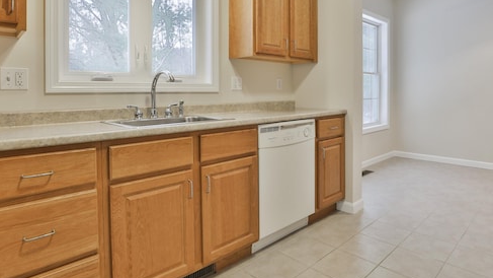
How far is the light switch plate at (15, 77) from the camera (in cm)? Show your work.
Endpoints: (0, 78), (28, 78)
True size ≈ 15.1 cm
Size in the image = 28 − 0 = 28 px
Focal length ≈ 310 px
Depth = focal length × true size ÷ size in the image = 310 × 15.1 ÷ 28 = 167.2 cm
